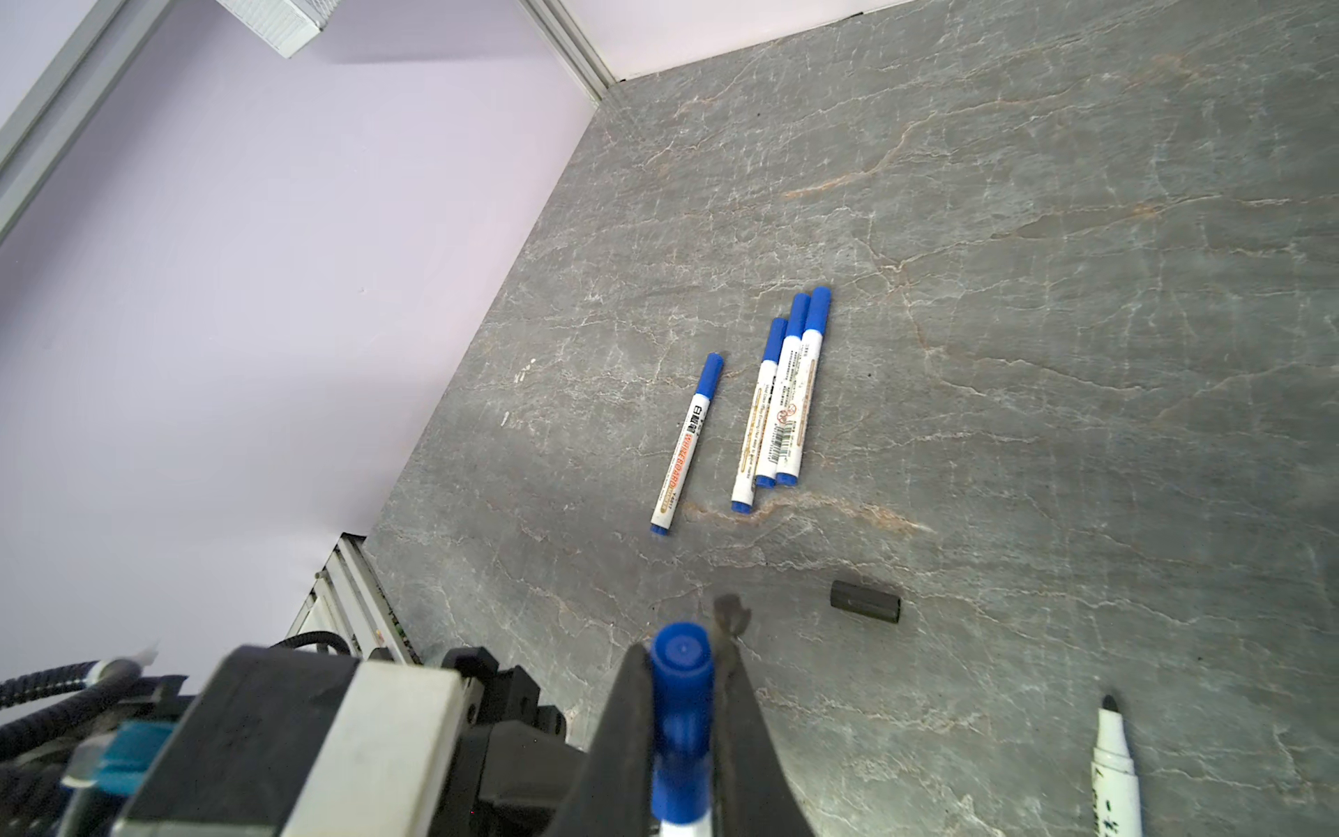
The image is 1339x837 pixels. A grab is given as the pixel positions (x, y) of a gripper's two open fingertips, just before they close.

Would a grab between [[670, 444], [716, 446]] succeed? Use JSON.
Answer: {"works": true}

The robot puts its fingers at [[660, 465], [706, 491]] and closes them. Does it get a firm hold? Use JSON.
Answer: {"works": true}

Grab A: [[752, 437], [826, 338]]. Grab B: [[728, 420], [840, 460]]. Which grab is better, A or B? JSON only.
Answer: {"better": "B", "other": "too_narrow"}

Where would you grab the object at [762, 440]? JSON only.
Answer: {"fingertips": [[747, 398], [829, 401]]}

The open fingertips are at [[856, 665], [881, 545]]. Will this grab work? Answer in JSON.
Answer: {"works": true}

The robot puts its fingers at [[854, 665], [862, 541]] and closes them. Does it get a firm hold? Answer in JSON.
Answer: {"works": true}

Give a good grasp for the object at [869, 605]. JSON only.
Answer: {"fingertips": [[863, 639], [873, 568]]}

